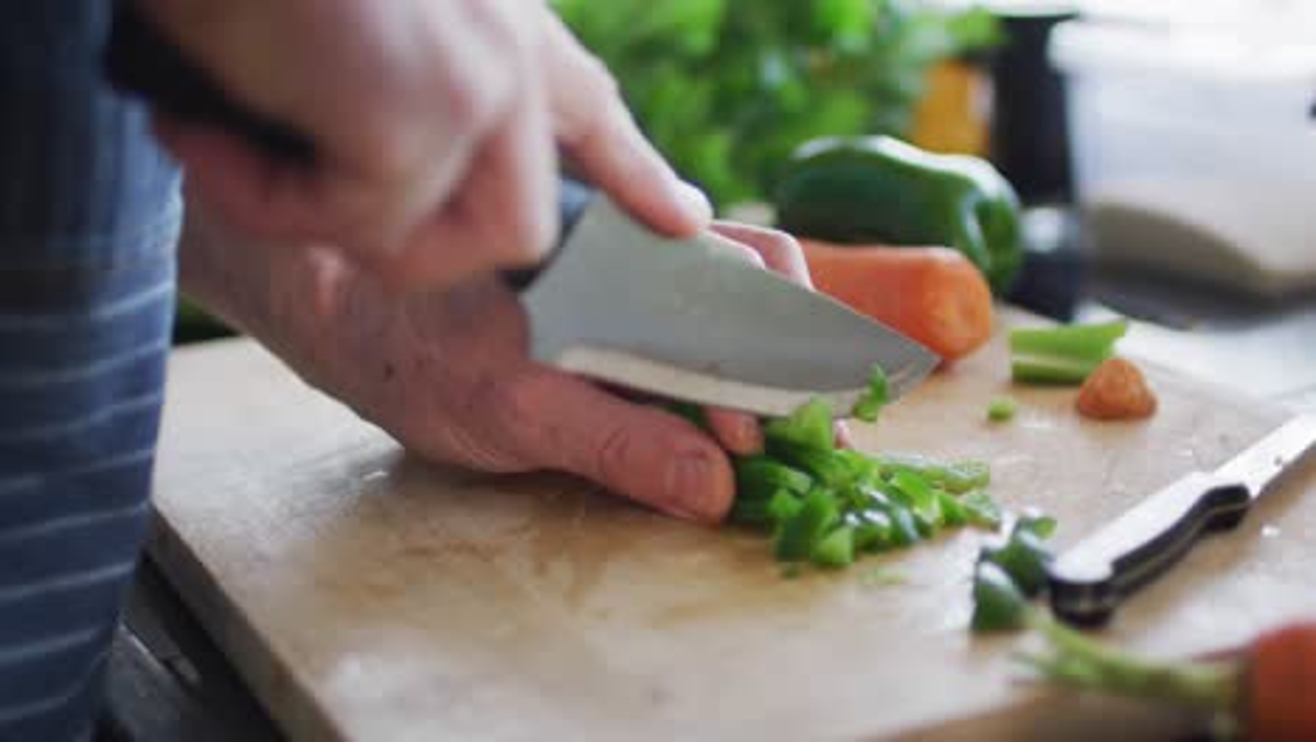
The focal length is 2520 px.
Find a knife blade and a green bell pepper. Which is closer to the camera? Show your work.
Knife blade: at (704, 324), depth: about 72.6 cm
Green bell pepper: at (904, 200), depth: about 97.2 cm
Comparison: 72.6 < 97.2
Answer: knife blade
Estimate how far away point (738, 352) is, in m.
0.736
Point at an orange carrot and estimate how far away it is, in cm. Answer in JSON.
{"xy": [909, 290], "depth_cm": 88.5}
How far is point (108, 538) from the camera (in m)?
0.684
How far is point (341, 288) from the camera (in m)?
0.755
